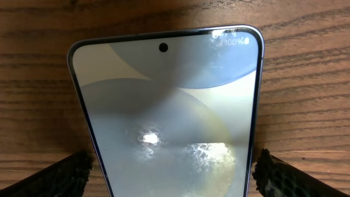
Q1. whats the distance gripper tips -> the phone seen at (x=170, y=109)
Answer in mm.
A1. 35 millimetres

